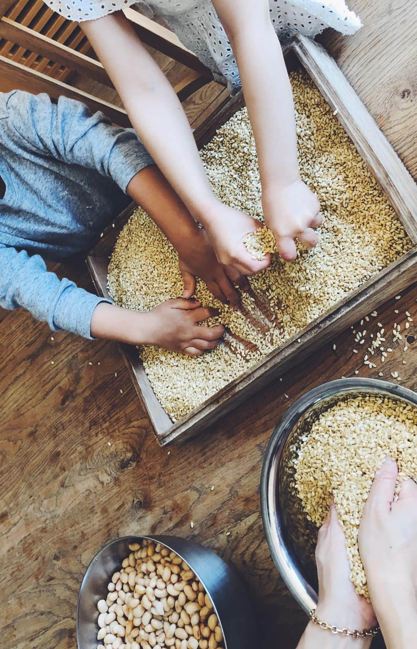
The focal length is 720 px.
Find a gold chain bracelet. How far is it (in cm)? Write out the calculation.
Position in the image: (343, 631)
Edges: (310, 618), (377, 634)
Size in pixels = √((377 - 310)² + (634 - 618)²) = 69 px
Actual size ≈ 6.2 cm
Depth = focal length × actual size / size in pixels = 720 × 6.2 / 69 = 64.7 cm
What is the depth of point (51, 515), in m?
0.877
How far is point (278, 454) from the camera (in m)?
0.680
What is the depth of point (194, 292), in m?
0.759
